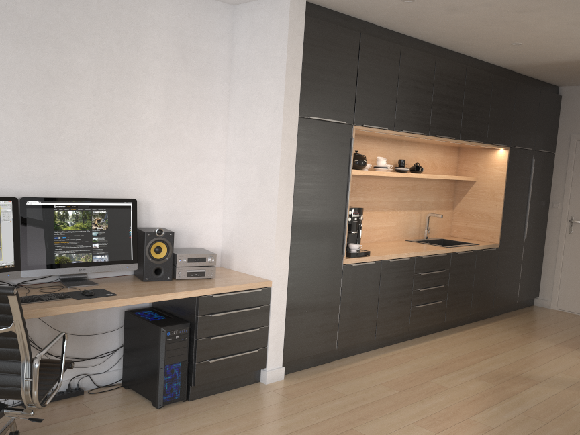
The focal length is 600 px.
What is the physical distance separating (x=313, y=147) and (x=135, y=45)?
1.38m

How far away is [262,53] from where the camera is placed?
13.8 ft

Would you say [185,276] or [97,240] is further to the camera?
[185,276]

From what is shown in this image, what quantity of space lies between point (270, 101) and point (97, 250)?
1.54m

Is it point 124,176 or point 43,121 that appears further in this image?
point 124,176

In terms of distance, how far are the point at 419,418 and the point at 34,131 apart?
2967 mm

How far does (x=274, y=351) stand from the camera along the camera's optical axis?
4262 millimetres

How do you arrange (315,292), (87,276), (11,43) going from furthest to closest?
(315,292) → (87,276) → (11,43)

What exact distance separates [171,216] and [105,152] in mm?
666

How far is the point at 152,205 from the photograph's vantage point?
412cm

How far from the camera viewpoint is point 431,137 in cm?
536

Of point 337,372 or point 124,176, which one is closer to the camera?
point 124,176

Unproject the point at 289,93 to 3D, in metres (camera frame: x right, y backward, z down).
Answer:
(0.00, -4.09, -0.85)

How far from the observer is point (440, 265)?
18.7 feet

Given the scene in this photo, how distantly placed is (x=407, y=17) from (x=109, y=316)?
3.02 metres

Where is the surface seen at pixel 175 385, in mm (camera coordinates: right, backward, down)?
(-730, -3775, 1073)

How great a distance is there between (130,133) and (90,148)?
0.97ft

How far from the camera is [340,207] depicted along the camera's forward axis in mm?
4592

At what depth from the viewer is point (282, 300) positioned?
168 inches

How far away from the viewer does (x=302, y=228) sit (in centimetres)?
432

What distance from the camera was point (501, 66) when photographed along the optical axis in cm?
617

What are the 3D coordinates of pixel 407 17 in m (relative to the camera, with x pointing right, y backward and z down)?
(0.86, -4.43, -1.48)

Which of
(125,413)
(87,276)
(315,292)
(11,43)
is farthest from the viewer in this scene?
(315,292)
